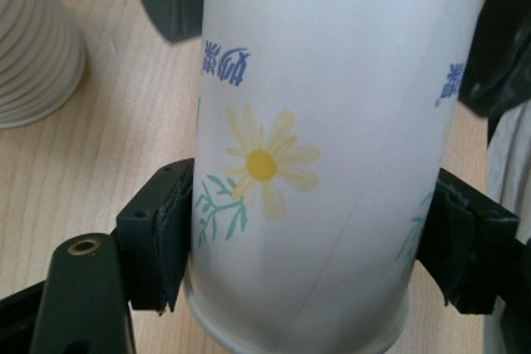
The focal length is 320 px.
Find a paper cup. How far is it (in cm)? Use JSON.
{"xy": [331, 75], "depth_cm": 4.5}
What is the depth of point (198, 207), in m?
0.06
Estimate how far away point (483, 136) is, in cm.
17.7
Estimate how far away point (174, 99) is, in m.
0.16
